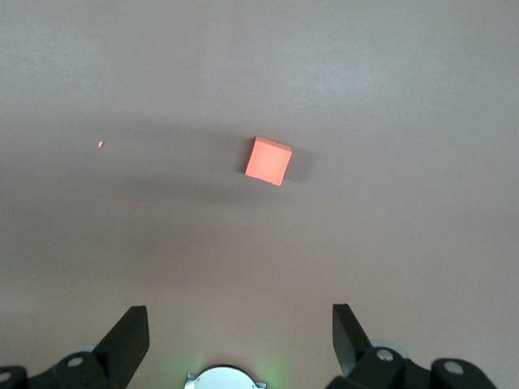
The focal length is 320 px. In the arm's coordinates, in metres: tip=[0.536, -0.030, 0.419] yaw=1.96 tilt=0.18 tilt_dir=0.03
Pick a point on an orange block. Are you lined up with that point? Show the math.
Orange block: pixel (269, 160)
Going straight down, the gripper lands at: (266, 169)
Error right in the image ≈ 0.004 m
Error up in the image ≈ 0.013 m
Image right, in the arm's axes = (cos(yaw), sin(yaw)) = (cos(1.96), sin(1.96)) = (-0.379, 0.925)
Image up, in the arm's axes = (-sin(yaw), cos(yaw)) = (-0.925, -0.379)
Move = error right × image right + error up × image up = 0.004 × (-0.379, 0.925) + 0.013 × (-0.925, -0.379) = (-0.014, -0.001) m
Target = tip + move = (0.536, -0.030) + (-0.014, -0.001) = (0.522, -0.031) m
Distance to move = √((-0.014)² + (-0.001)²) = 0.014 m
Lined up (within 0.02 m)? 0.014 < 0.02, so yes
